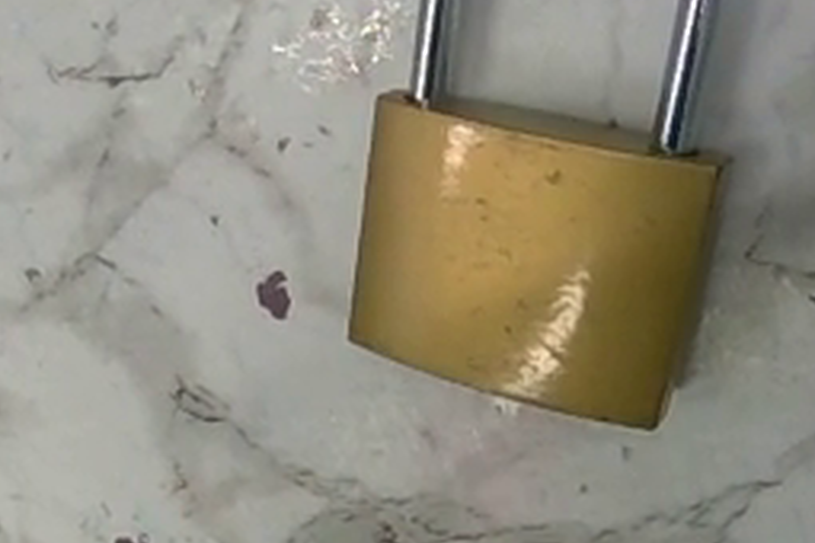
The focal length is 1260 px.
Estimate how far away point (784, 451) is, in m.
0.21
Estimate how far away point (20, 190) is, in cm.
26.9
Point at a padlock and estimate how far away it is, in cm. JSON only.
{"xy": [532, 244], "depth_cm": 20.0}
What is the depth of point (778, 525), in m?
0.21
